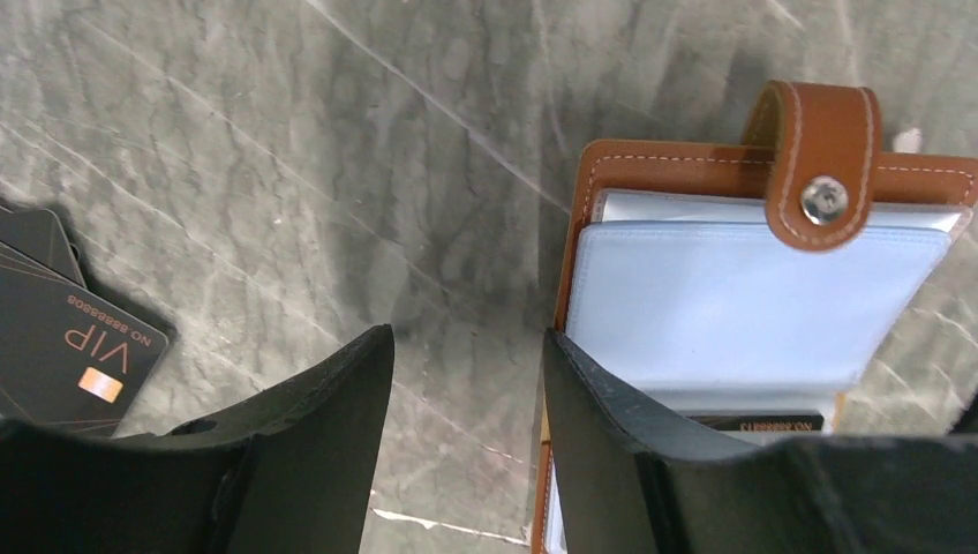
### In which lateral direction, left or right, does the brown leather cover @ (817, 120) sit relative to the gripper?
I'd say right.

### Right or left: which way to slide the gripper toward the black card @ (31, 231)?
I'd say left.

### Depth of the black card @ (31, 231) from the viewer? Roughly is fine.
14 cm, roughly.

